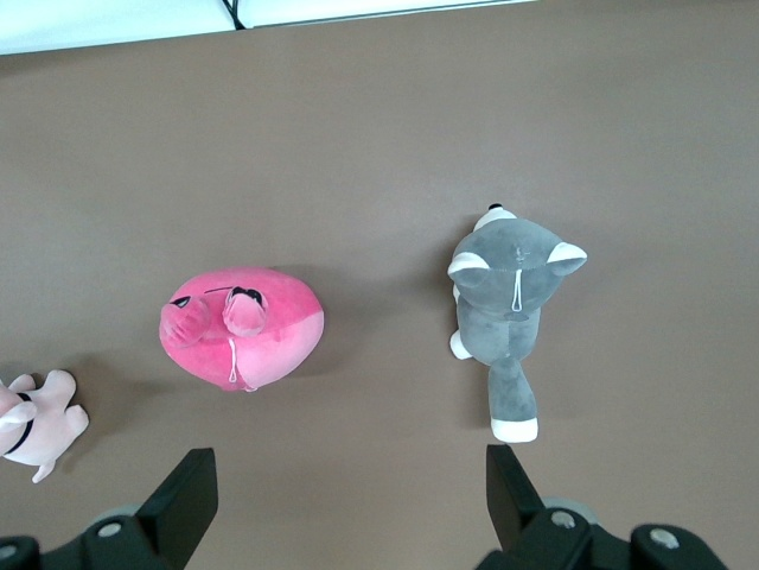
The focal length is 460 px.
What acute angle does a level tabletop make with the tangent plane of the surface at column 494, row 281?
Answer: 27°
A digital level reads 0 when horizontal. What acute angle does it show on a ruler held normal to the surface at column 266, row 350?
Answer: 48°
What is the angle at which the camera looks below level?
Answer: 86°
